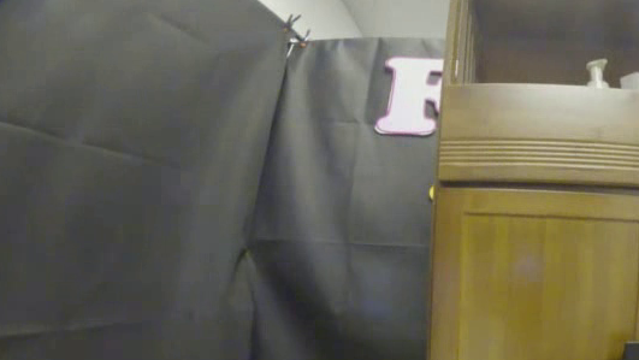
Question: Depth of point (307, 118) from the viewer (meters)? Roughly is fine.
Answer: around 1.09 meters

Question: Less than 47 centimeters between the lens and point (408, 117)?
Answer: no

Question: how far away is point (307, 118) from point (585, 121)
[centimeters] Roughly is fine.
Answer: around 83 centimeters

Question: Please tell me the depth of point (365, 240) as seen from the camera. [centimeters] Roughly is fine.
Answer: around 91 centimeters

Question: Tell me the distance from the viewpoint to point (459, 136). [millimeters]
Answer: around 381 millimeters

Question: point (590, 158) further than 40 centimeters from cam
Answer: no

